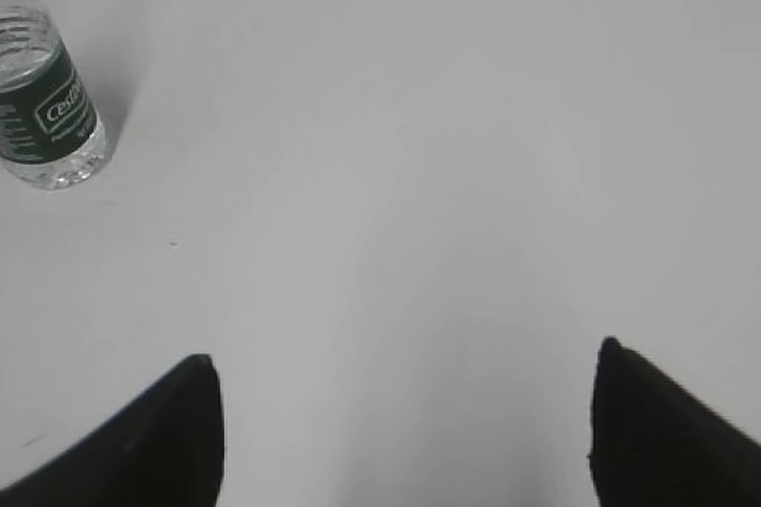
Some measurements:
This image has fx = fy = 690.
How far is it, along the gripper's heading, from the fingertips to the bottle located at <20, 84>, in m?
Approx. 0.253 metres.
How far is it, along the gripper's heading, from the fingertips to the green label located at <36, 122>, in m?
Approx. 0.263 metres.
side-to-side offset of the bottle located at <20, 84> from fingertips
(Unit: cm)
Left 18.6 centimetres.
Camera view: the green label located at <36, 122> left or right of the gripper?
Left.
